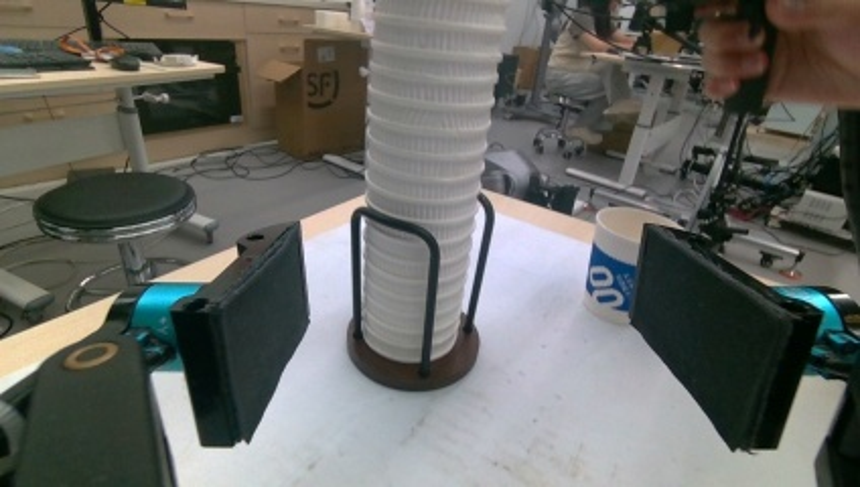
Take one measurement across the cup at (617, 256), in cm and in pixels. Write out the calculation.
Real size ≈ 10.7 cm
Opposite edges: (589, 310), (642, 211)
Size in pixels = √((642 − 589)² + (310 − 211)²) = 112 px
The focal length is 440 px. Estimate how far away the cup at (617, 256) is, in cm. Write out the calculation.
Distance = focal length × real size ÷ size in pixels = 440 × 10.7 ÷ 112 = 42.0 cm
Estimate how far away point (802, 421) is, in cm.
32.9
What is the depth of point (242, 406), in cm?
7.2
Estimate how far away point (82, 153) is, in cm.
159.9
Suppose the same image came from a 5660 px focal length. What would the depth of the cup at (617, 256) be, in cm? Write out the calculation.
Distance = focal length × real size ÷ size in pixels = 5660 × 10.7 ÷ 112 = 540.7 cm
